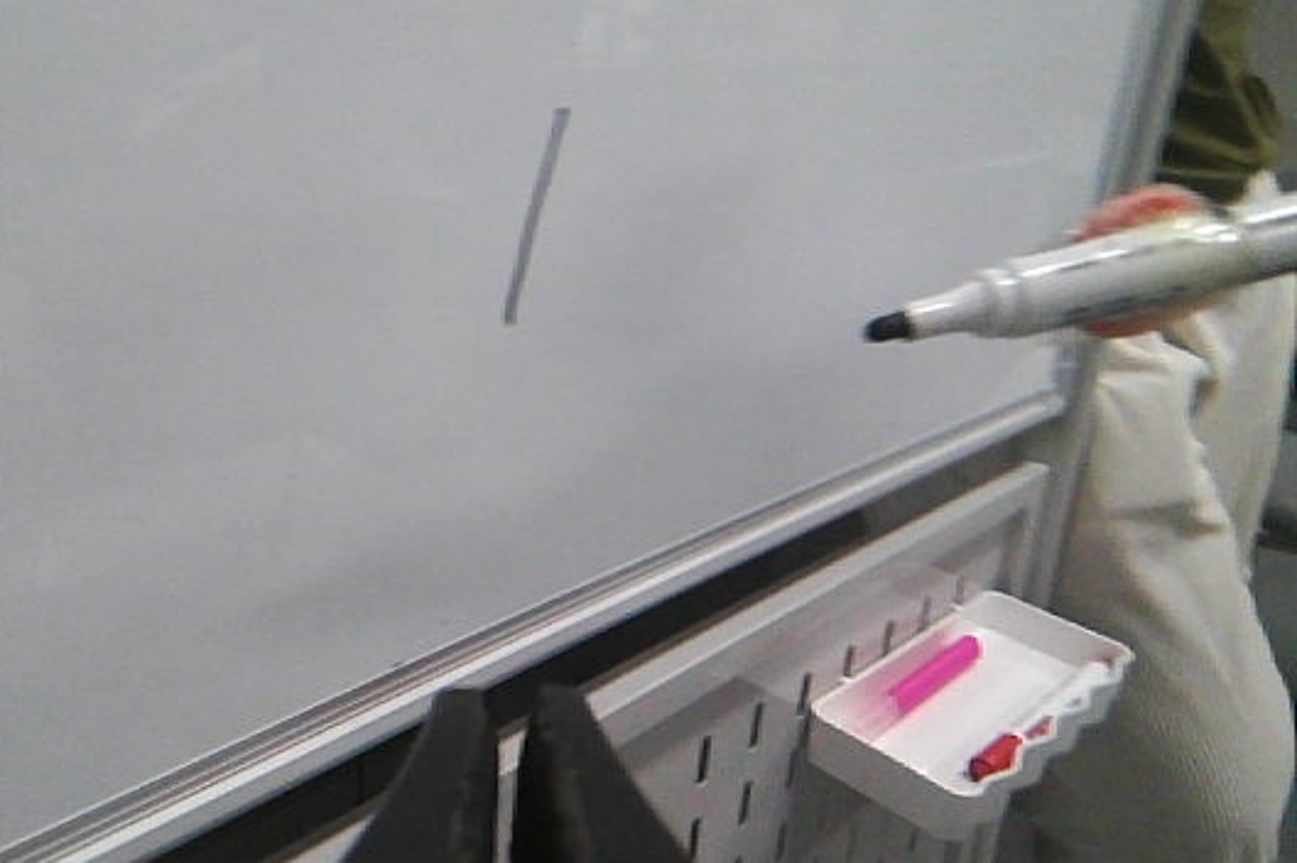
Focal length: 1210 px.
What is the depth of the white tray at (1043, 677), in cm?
61.8
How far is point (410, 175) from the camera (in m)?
0.317
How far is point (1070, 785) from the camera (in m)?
0.855
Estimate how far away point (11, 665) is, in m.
0.274
